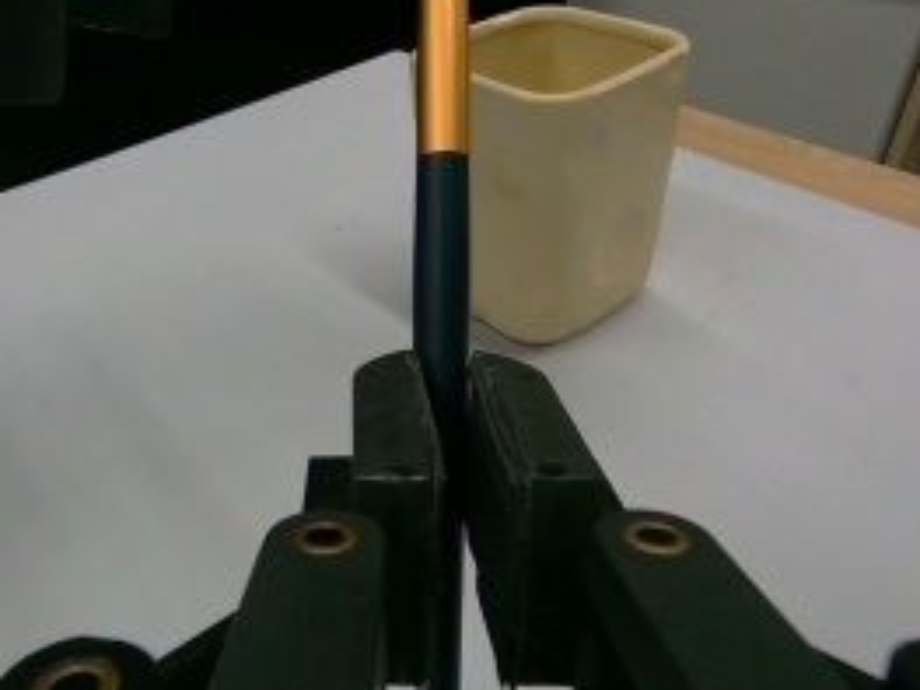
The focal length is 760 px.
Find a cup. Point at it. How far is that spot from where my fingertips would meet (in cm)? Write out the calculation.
Where the fingertips would meet: at (436, 415), depth: about 11.2 cm
Cup: at (575, 68), depth: about 31.7 cm
Ahead = object depth - fingertip depth = 31.7 - 11.2 = 20.5 cm
Right of the fingertips: about 7.4 cm
Down from the fingertips: about -13.3 cm
Total distance = sqrt(ahead^2 + right^2 + down^2) = sqrt(20.5^2 + 7.4^2 + (-13.3)^2) = 25.5 cm
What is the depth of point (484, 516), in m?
0.084
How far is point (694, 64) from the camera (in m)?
1.430
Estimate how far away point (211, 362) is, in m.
0.328
